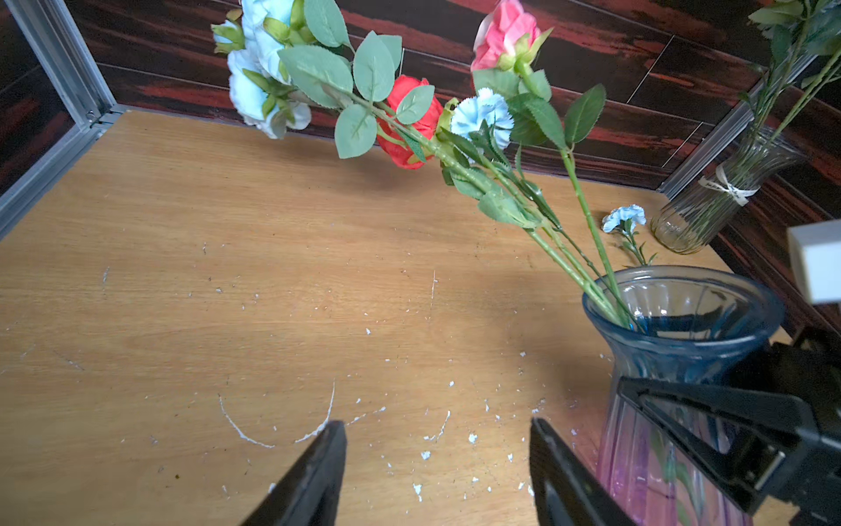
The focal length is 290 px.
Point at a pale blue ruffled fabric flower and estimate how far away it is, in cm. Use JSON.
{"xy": [486, 106], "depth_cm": 27.7}
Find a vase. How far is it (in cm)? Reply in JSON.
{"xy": [702, 209], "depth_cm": 54.5}
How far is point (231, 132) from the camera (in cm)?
47.7
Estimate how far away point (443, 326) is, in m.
0.357
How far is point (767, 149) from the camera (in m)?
0.475
